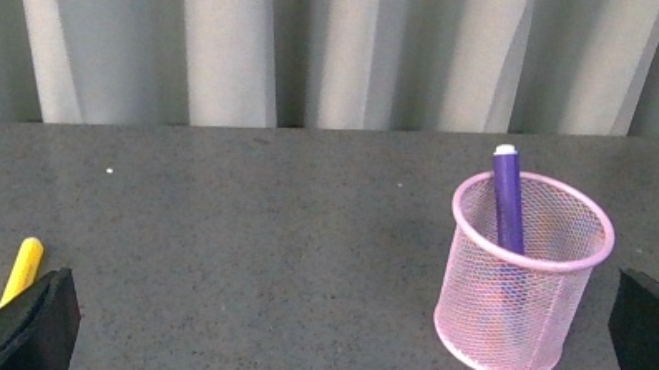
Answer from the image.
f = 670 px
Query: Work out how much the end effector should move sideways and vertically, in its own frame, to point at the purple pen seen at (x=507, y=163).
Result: 13.0 centimeters to the right; 13.3 centimeters down.
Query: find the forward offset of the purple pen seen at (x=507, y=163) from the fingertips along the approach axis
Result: About 26.6 centimeters.
